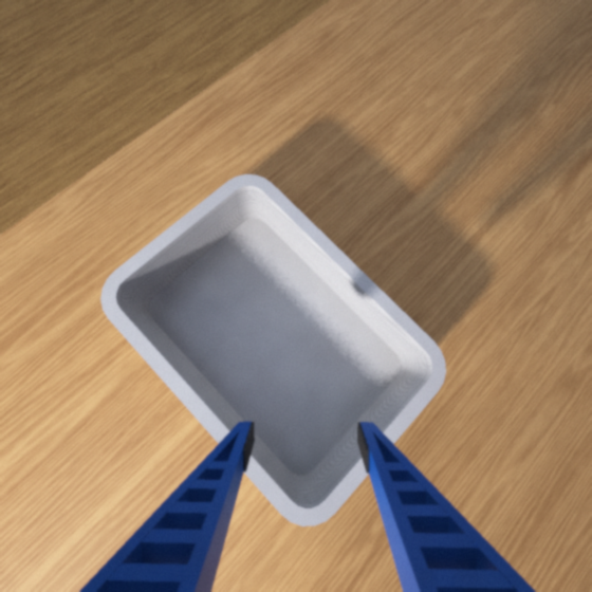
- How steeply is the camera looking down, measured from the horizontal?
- roughly 78°
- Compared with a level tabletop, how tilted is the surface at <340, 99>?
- roughly 0°
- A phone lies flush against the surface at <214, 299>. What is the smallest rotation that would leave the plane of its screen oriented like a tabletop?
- roughly 0°
